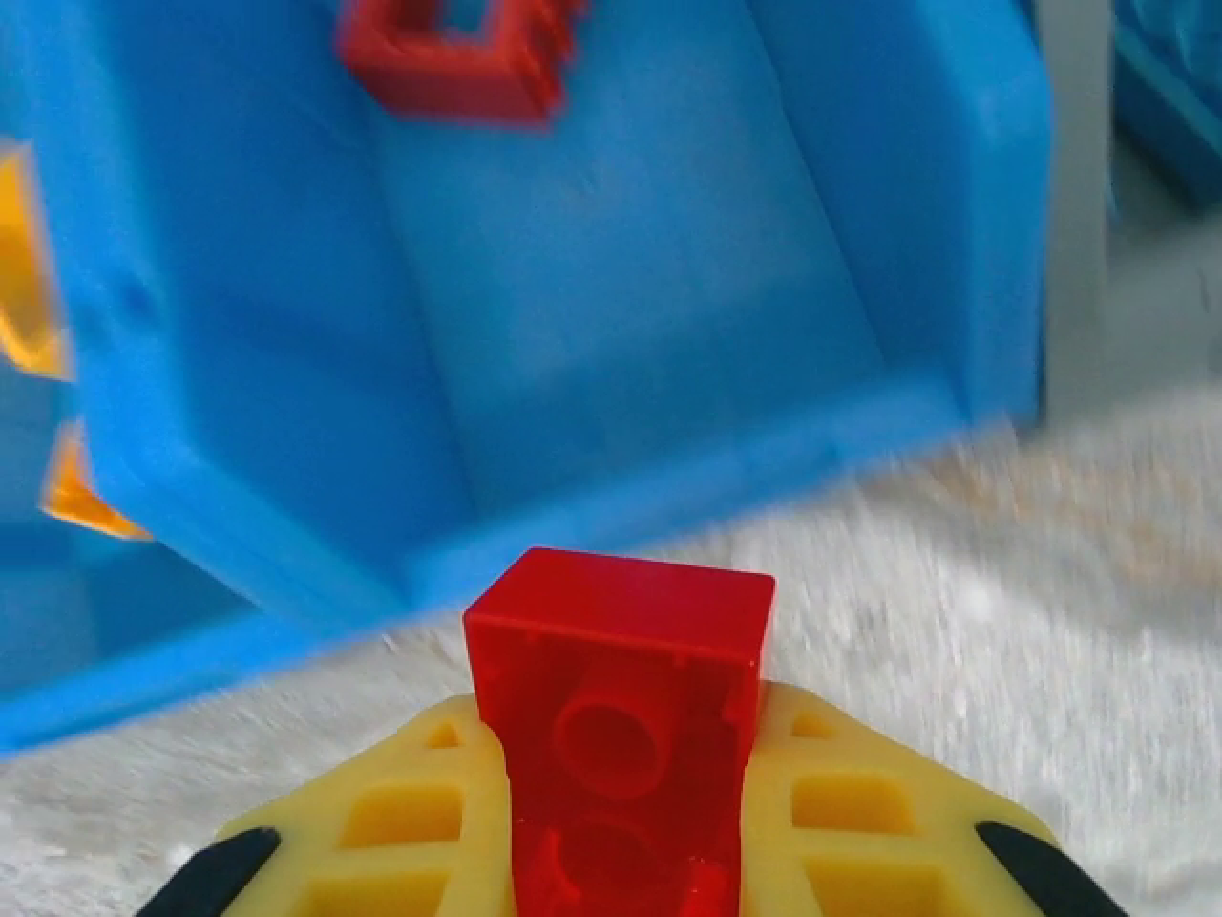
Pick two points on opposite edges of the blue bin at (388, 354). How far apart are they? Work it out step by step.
Real size: about 17.3 cm
Opposite edges: (69, 318), (1039, 318)
Apparent size = 1039 - 69 = 970 px
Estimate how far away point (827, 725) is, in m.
0.079
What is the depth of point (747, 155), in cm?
21.9
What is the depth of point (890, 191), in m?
0.150
